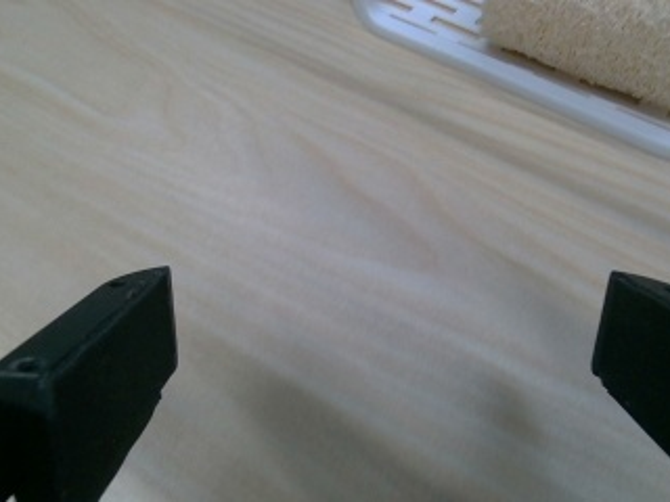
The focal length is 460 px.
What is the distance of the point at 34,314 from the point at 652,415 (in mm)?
149

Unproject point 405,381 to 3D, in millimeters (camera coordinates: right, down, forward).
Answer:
(18, 34, 118)

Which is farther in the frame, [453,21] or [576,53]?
[453,21]

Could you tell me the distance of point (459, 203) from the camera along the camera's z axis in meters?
0.14

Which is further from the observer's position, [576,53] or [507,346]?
[576,53]

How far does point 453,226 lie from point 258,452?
0.276 ft

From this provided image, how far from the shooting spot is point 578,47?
14.8 cm

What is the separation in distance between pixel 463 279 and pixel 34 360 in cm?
10.6

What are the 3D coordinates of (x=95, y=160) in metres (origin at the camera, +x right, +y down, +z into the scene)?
(-0.082, -0.031, 0.155)

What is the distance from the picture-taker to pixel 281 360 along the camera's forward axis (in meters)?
0.12

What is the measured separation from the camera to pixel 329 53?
7.04 inches

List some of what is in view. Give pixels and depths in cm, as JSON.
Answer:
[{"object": "tray", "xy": [566, 95], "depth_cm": 16.1}, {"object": "sponge", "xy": [629, 49], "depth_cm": 13.9}]

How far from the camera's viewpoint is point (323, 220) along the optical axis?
0.14 m

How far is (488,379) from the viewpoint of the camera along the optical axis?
0.12 meters

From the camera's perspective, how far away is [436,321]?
0.13 meters

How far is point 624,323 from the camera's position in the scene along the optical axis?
8.0 centimetres

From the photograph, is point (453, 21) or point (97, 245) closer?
point (97, 245)

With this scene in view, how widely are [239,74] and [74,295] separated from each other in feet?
0.33
